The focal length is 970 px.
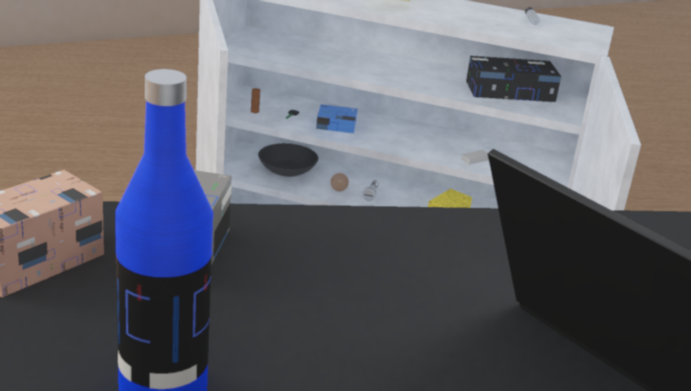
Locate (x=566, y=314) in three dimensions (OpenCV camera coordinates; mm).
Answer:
(219, 117, 963)

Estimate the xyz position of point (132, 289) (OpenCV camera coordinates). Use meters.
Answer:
(-0.168, 0.074, 0.766)

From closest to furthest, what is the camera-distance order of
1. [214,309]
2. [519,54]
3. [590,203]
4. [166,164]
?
[166,164], [590,203], [214,309], [519,54]

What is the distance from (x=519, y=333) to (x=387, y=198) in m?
1.216

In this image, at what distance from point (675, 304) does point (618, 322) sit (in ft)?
0.327

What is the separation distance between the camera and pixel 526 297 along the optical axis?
3.313 ft

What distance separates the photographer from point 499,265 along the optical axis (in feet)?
3.640

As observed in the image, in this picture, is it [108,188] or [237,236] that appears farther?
[108,188]

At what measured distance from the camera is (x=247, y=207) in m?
1.174

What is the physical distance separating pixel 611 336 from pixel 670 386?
6.8 centimetres

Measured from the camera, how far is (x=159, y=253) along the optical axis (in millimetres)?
744

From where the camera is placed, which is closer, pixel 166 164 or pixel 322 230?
pixel 166 164

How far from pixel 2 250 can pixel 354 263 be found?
1.217 ft

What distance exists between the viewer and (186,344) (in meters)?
0.794

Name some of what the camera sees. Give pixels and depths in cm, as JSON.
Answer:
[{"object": "bottle", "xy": [164, 254], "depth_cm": 74.5}]

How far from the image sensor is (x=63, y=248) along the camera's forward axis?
1.002 meters

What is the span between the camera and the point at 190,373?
0.811 m

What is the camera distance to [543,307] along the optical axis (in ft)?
3.263
